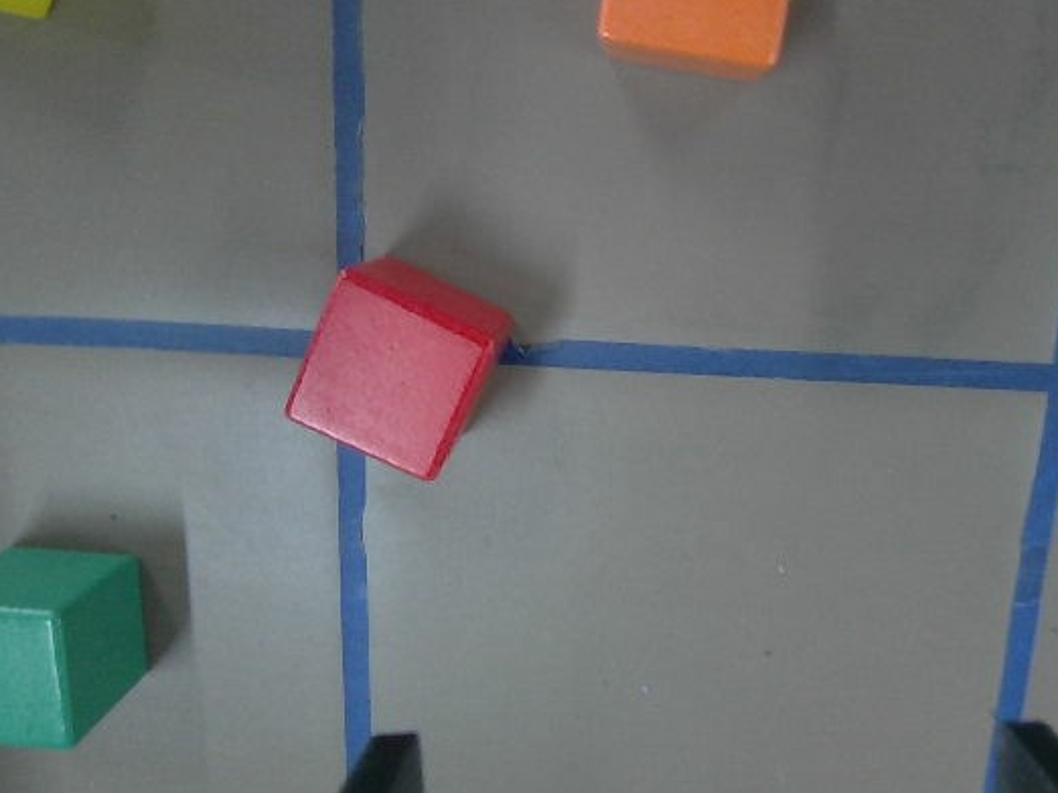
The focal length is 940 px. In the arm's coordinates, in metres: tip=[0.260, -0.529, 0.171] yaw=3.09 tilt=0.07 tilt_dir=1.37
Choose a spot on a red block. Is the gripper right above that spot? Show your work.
Red block: pixel (406, 347)
Where the gripper would land: (671, 480)
Gap right in the image: about -0.078 m
Gap up in the image: about 0.055 m
Image right, in the arm's axes = (cos(yaw), sin(yaw)) = (cos(3.09), sin(3.09)) = (-0.999, 0.052)
Image up, in the arm's axes = (-sin(yaw), cos(yaw)) = (-0.052, -0.999)
Move = gap right * image right + gap up * image up = -0.078 * (-0.999, 0.052) + 0.055 * (-0.052, -0.999) = (0.075, -0.059) m
New position = tip + move = (0.260, -0.529) + (0.075, -0.059) = (0.335, -0.588) m
Length of the move = sqrt(0.075^2 + (-0.059)^2) = 0.095 m
Lined up (within 0.02 m)? 0.095 >= 0.02, so no
